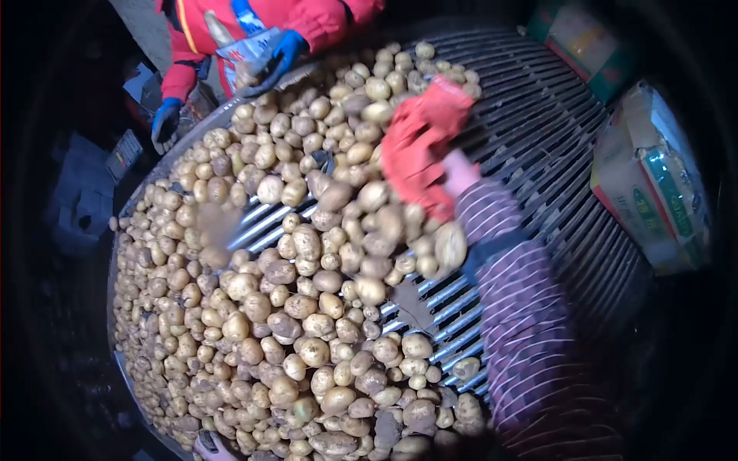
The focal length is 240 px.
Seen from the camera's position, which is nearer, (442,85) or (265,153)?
(442,85)

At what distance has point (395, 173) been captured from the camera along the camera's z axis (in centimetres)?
32.8

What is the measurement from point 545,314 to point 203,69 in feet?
2.935

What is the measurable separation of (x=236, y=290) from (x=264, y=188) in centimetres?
18.8

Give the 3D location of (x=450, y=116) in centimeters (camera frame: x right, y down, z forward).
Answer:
(9.4, -14.0, 26.9)

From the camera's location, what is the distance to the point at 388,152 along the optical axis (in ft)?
1.092

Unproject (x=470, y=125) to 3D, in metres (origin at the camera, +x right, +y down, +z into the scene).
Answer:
(0.207, -0.223, 0.464)

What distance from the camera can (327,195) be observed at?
1.138 feet

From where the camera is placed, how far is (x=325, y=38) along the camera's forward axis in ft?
0.993

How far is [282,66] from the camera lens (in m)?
0.286

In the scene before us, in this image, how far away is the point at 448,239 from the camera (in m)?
0.321

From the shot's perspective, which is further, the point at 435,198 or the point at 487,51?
the point at 487,51

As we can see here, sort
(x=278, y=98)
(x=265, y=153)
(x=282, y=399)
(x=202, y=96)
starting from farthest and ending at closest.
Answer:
(x=202, y=96) → (x=278, y=98) → (x=265, y=153) → (x=282, y=399)

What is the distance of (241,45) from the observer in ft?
1.002

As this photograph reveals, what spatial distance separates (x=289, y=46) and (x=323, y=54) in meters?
0.174

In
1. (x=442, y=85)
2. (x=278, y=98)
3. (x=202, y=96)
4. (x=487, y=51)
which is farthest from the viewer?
(x=202, y=96)

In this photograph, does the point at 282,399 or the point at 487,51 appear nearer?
the point at 282,399

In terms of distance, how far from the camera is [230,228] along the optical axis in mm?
414

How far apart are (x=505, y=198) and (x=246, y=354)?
18.14 inches

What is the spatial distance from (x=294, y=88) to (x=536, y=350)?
23.82 inches

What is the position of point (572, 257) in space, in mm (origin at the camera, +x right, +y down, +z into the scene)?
(426, 70, 380)

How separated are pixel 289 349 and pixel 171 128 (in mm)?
629

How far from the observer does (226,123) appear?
45.8 centimetres
